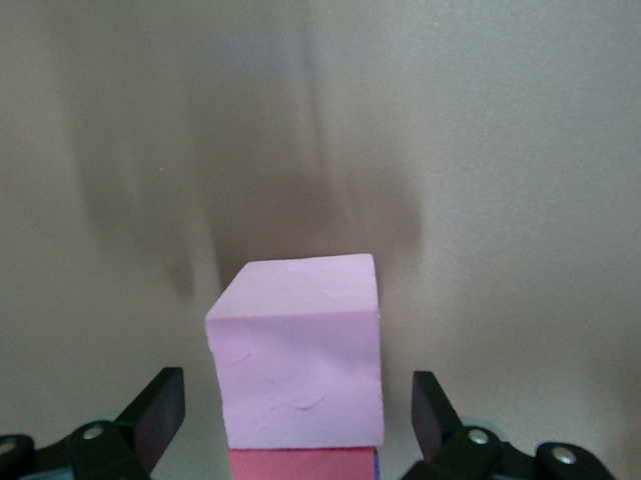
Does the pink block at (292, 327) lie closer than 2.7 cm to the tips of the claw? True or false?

False

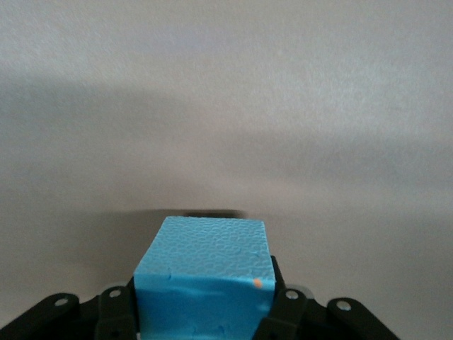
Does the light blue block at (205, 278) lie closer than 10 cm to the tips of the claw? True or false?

True

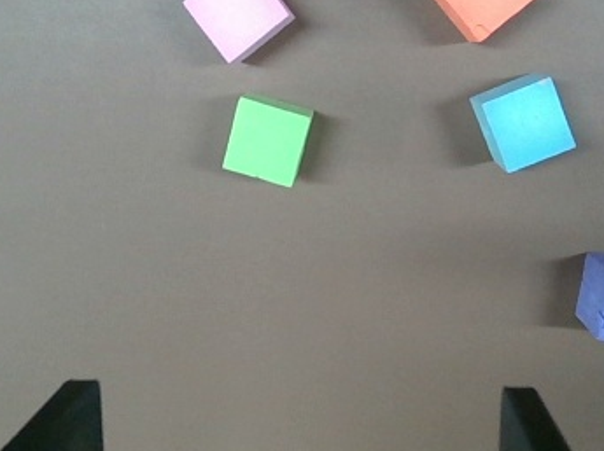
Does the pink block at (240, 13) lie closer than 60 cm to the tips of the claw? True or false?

True

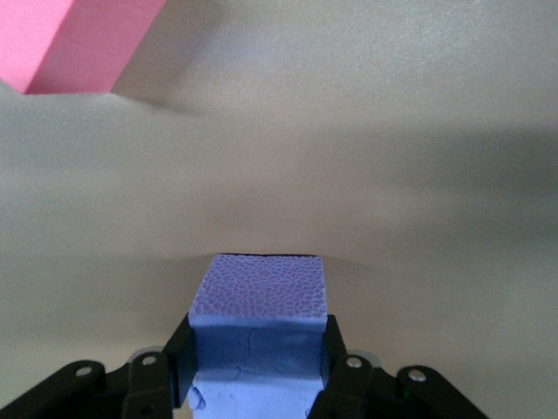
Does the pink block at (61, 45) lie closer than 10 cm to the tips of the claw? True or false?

False

